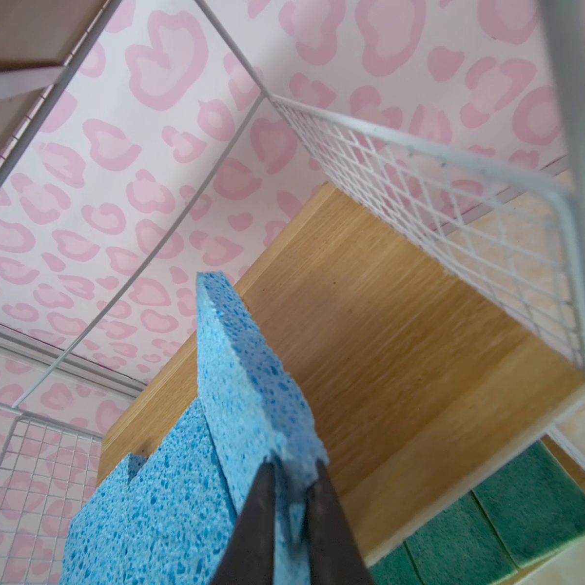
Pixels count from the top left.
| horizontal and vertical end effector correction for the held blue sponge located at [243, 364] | Left by 1.4 cm, then up by 1.9 cm. |
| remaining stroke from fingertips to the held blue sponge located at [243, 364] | 2.6 cm. |
